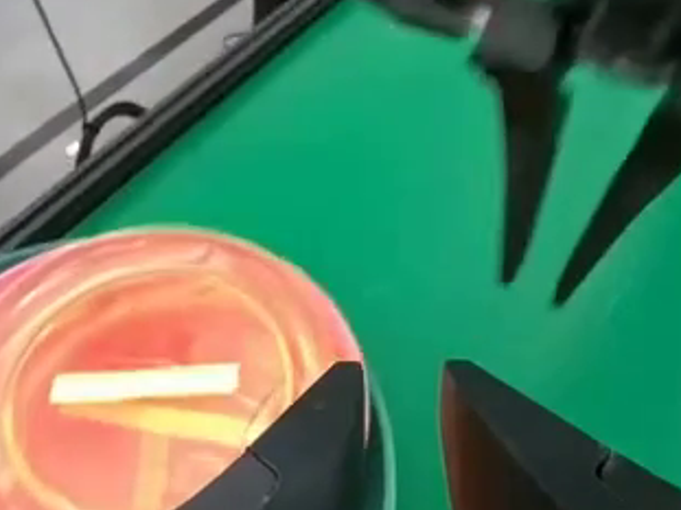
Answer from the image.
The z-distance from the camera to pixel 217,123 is 501 millimeters.
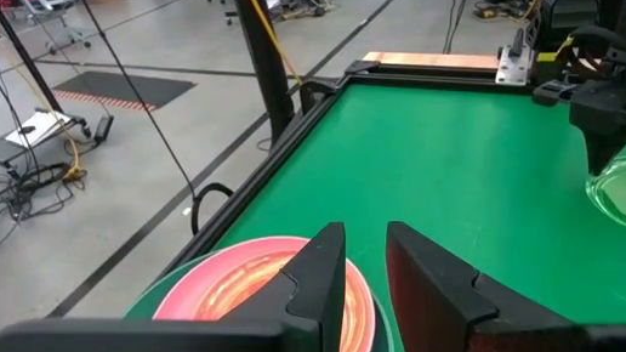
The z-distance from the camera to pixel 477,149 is 573 millimeters.
